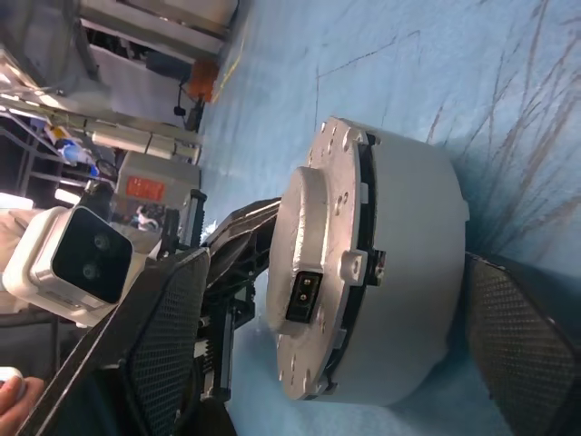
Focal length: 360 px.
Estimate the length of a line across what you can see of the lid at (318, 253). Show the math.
True size ≈ 8.5 cm
Endpoints: (306, 395), (330, 119)
Size in the image = √((330 − 306)² + (395 − 119)²) = 277 px
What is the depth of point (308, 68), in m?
0.28
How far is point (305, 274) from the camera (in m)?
0.09
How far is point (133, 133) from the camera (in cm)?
93.2
